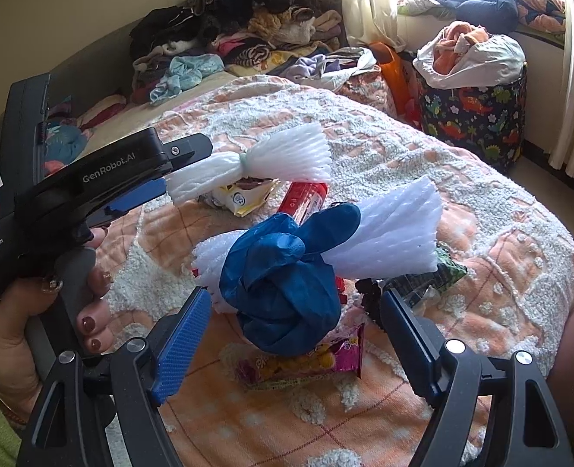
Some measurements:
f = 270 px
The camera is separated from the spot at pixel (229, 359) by 157 millimeters.
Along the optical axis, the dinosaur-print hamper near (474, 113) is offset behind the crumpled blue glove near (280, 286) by 622 millimeters.
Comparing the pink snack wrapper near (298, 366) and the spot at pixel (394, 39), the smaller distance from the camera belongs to the pink snack wrapper near (298, 366).
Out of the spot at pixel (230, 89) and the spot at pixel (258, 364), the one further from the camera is the spot at pixel (230, 89).
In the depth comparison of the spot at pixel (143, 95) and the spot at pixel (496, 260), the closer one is the spot at pixel (496, 260).
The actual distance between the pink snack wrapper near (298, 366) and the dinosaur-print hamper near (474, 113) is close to 1068 millimeters.
